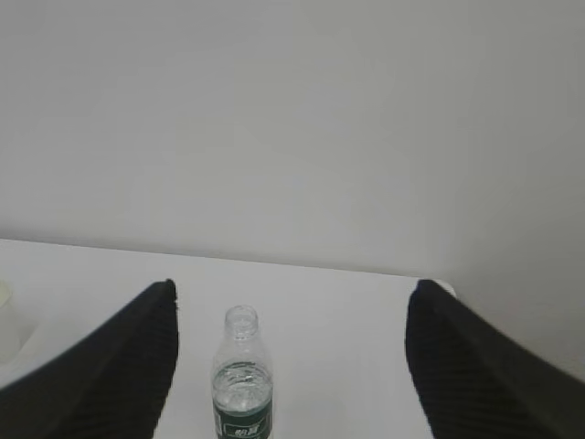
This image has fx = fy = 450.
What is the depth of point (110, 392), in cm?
7.9
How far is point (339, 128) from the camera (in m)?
0.589
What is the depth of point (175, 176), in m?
0.651
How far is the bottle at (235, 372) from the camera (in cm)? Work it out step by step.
Physical span ≈ 5.0 cm
Endpoints: (212, 372), (271, 372)
Span in the image = 271 - 212 = 59 px
Depth = focal length × physical span / span in the image = 450 × 5.0 / 59 = 38.1 cm
